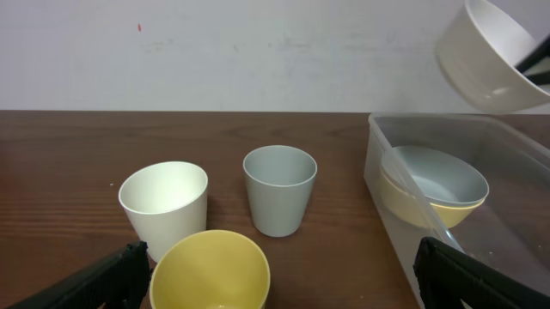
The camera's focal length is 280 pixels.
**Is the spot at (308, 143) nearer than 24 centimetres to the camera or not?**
Nope

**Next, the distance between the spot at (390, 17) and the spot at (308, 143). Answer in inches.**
About 11.0 inches

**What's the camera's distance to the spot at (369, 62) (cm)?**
About 55.2 centimetres

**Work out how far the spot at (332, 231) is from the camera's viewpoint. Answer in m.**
About 0.326 metres

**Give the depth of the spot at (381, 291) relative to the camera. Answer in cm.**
About 26.4 centimetres

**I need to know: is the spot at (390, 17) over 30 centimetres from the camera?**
Yep

